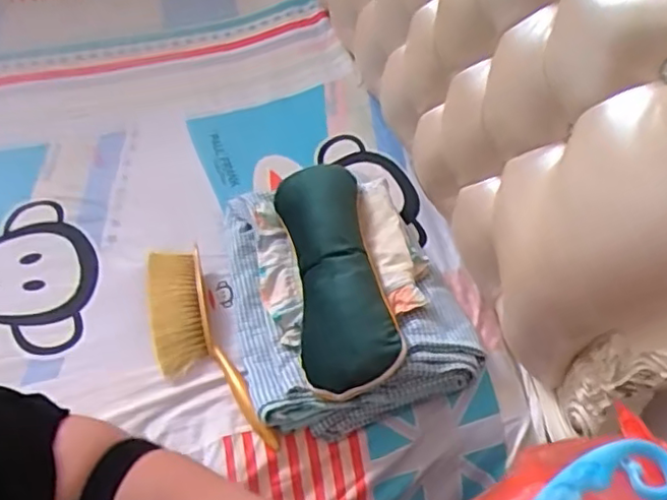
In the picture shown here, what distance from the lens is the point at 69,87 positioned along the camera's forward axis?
1319mm

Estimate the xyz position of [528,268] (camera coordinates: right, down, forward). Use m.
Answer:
(0.238, 0.023, 0.784)

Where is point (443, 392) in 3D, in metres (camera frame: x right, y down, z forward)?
(0.153, 0.198, 0.889)

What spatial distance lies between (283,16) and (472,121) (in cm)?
78.7

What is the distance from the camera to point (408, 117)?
1.106 meters

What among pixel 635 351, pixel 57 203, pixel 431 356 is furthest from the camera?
pixel 57 203

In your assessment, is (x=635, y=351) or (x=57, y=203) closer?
(x=635, y=351)

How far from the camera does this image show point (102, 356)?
96.5 centimetres

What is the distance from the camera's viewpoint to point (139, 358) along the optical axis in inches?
37.33

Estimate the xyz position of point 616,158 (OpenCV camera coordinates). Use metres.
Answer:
(0.260, -0.085, 0.589)

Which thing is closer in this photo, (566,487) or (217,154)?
(566,487)

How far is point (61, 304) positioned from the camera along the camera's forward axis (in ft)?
3.323

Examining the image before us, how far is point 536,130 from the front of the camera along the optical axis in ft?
2.385

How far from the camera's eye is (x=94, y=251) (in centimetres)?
107.8

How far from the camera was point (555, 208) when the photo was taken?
70.0cm

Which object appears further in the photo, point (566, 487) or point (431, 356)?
point (431, 356)

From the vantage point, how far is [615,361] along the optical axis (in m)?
0.710

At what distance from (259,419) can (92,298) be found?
0.357m

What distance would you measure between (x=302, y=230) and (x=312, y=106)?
0.408 meters

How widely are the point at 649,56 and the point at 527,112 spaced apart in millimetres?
183

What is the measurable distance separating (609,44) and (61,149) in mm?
1029

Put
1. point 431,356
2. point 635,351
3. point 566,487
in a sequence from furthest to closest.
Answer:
point 431,356 > point 635,351 > point 566,487

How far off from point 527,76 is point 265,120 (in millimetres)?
663
